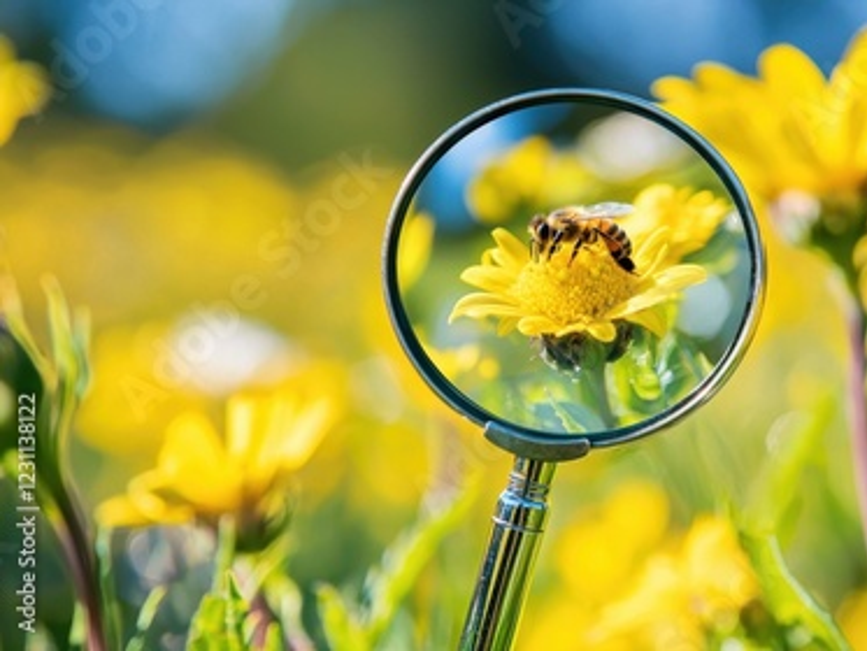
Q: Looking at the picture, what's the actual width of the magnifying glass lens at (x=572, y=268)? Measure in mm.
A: About 68 mm
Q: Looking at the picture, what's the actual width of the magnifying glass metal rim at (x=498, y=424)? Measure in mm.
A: About 66 mm
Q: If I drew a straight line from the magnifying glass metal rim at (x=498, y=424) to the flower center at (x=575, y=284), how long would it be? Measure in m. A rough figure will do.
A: About 0.03 m
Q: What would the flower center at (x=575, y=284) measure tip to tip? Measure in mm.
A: About 23 mm
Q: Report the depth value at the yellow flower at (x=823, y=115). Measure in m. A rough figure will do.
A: About 0.52 m
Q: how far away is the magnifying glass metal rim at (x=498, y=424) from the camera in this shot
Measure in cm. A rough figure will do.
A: About 46 cm
